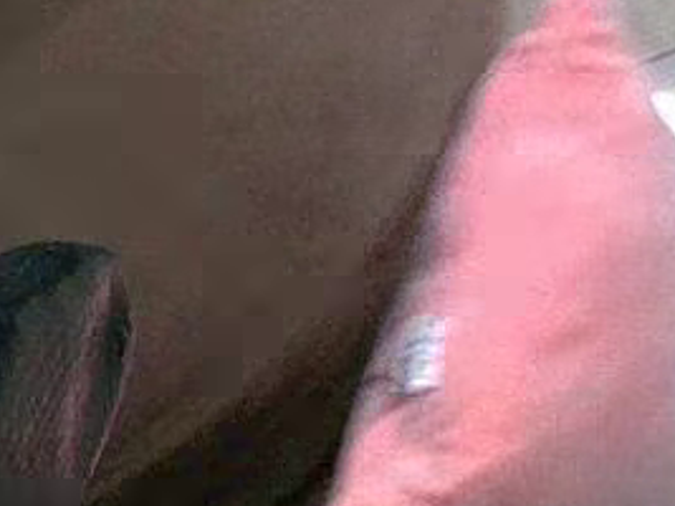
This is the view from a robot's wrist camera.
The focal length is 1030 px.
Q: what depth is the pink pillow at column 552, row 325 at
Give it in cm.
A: Depth: 43.1 cm.
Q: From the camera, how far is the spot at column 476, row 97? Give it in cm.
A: I'd say 48.3 cm.
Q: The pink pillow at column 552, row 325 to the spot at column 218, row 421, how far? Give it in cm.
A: approx 14.3 cm
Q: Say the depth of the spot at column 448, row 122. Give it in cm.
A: 47.6 cm, roughly.
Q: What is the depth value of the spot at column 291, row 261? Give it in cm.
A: 43.0 cm or so.
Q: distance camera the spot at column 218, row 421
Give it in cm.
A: 42.9 cm, roughly.
